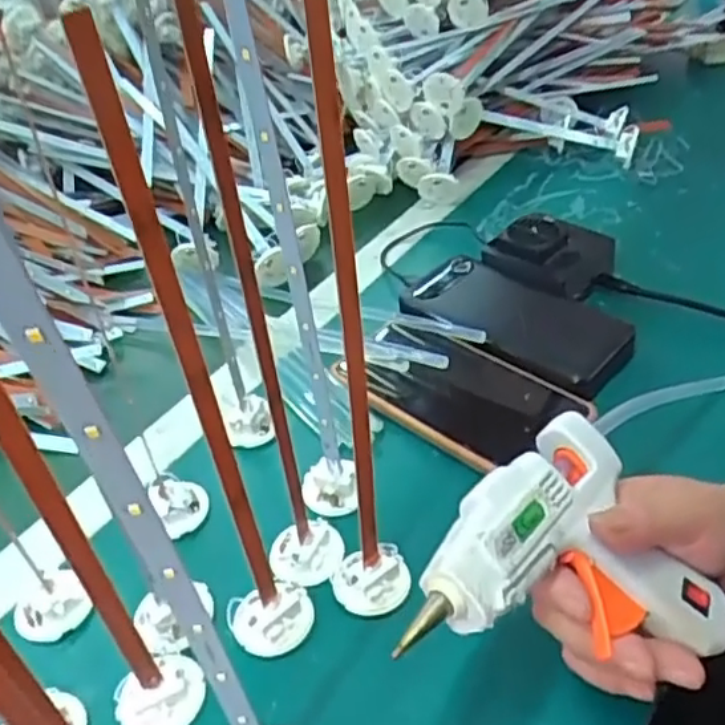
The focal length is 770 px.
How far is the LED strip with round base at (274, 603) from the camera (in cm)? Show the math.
Edge pixels: (63, 22), (298, 648)
Real span ≈ 25.6 cm
Span in pixels = sqrt((298 - 63)^2 + (648 - 22)^2) = 669 px
Depth = focal length * real span / span in pixels = 770 * 25.6 / 669 = 29.5 cm
